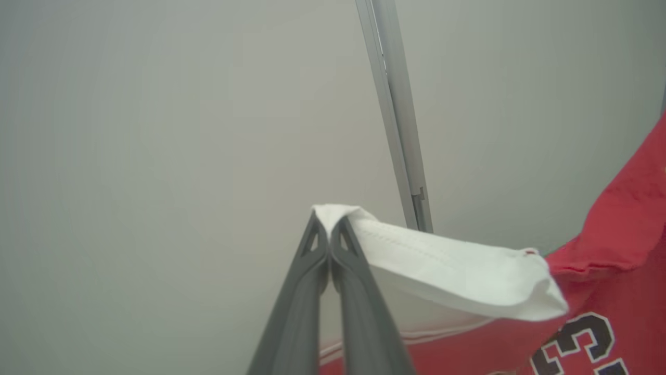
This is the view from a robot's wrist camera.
**What is the depth value of pixel column 221, row 288? Use a full sentence.**
Pixel column 221, row 288 sits 481 mm from the camera.

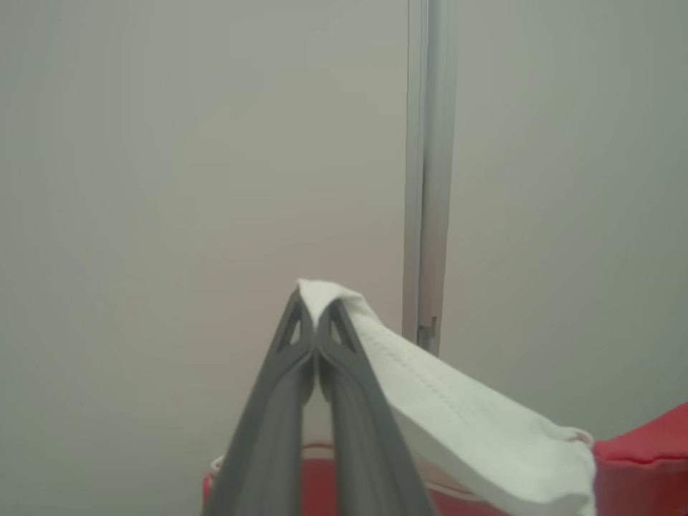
**What is the depth value of pixel column 274, row 226? Use a full sentence.**
Pixel column 274, row 226 sits 393 mm from the camera.

